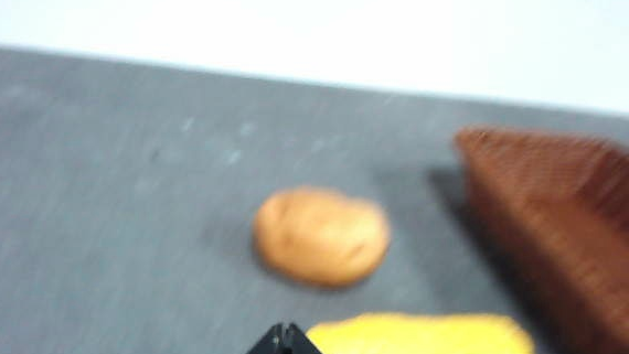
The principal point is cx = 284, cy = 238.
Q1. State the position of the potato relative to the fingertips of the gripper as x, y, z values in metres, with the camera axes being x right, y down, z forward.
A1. [0.023, -0.029, 0.188]

